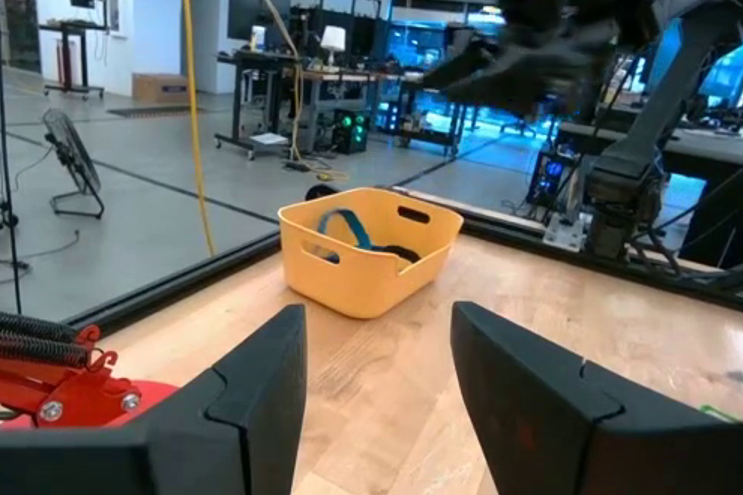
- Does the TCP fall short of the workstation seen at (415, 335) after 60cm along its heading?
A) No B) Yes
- A
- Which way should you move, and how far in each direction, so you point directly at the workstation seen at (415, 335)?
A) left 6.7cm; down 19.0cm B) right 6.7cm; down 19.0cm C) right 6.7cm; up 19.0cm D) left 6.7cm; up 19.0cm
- B
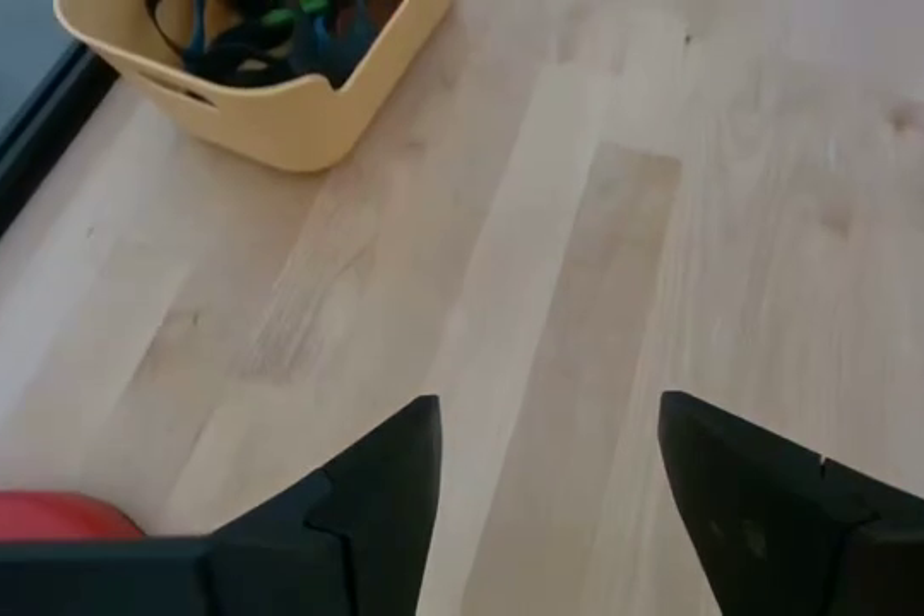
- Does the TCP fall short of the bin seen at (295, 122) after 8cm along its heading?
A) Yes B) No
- A
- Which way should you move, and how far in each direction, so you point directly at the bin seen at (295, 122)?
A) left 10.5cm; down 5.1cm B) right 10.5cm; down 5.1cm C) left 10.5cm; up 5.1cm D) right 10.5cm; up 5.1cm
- C
